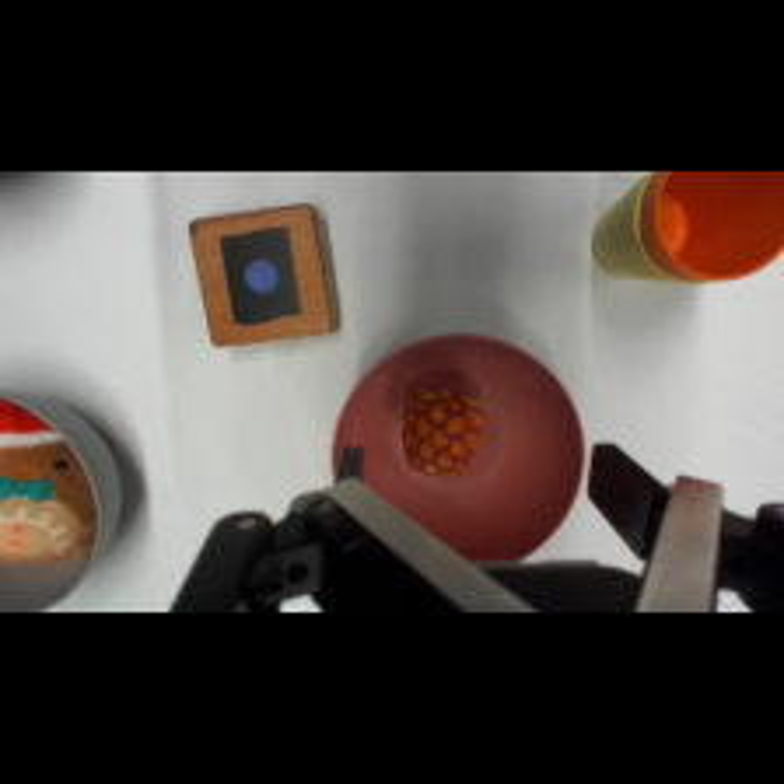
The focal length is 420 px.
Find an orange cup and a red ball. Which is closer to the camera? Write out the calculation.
Orange cup: at (701, 225), depth ≈ 28.9 cm
Red ball: at (446, 428), depth ≈ 33.6 cm
Compare the depths: 28.9 < 33.6
Answer: orange cup
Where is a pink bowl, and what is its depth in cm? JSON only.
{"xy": [526, 498], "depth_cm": 33.1}
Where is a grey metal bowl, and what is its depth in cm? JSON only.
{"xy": [106, 474], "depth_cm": 31.7}
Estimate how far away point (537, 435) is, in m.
0.332
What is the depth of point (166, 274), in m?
0.335
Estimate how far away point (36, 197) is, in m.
0.326
